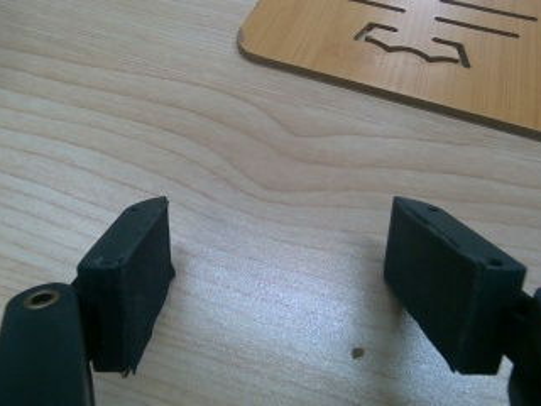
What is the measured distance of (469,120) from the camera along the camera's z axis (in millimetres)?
142

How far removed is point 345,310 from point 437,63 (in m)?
0.109

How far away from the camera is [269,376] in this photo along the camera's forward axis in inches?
3.74

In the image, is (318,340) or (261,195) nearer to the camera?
(318,340)

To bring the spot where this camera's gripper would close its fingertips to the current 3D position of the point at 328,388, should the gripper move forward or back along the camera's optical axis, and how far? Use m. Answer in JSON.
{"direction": "back", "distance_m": 0.018}

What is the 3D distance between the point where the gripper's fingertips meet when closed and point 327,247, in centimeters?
1.7

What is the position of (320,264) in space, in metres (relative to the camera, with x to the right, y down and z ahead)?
(0.015, 0.018, 0.111)

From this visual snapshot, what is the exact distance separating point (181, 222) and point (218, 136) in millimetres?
36

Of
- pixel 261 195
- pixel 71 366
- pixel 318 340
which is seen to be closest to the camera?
pixel 71 366

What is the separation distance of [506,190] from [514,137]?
0.97 inches

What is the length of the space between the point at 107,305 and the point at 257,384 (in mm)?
49

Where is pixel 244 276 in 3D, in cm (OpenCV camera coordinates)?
(-0.8, 2.2, 10.7)

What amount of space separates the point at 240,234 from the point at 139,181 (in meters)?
0.040

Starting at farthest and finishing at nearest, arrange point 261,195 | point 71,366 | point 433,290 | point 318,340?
point 261,195 > point 318,340 > point 433,290 > point 71,366

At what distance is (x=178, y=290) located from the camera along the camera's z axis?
0.104 metres

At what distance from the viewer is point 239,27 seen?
16.4 centimetres

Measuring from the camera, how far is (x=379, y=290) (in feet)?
0.355

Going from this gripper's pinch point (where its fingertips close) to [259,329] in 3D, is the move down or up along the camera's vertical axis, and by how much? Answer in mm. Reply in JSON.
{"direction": "down", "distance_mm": 28}

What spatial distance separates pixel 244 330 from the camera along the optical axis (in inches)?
3.94

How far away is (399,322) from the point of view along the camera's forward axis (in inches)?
4.09

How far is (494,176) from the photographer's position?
0.130 meters

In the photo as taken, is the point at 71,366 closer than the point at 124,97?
Yes

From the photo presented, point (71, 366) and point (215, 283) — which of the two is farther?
point (215, 283)

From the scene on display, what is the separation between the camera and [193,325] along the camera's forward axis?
3.93 inches

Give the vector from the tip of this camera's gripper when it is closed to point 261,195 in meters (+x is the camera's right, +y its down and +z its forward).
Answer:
(-0.004, -0.009, 0.009)

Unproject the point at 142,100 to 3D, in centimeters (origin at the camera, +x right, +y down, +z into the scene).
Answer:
(-5.0, -4.0, 14.0)

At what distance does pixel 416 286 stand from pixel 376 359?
0.094 feet
